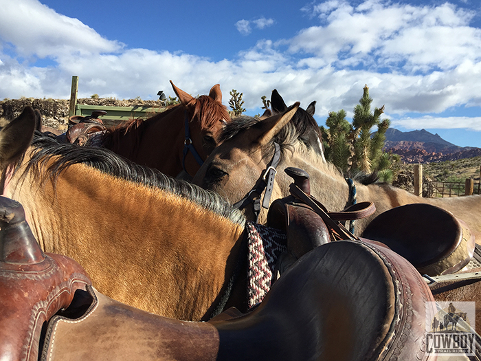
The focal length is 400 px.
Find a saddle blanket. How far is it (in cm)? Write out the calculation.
Position in the image: (262, 258)
Opposite edges: (253, 307), (267, 227)
Span in pixels = √((267 - 253)² + (307 - 227)²) = 81 px
Real span ≈ 24.0 cm
Distance = focal length · real span / span in pixels = 400 · 24.0 / 81 = 118.5 cm
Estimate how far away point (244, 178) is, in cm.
167.3
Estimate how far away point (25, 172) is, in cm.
104.6
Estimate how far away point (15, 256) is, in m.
0.766
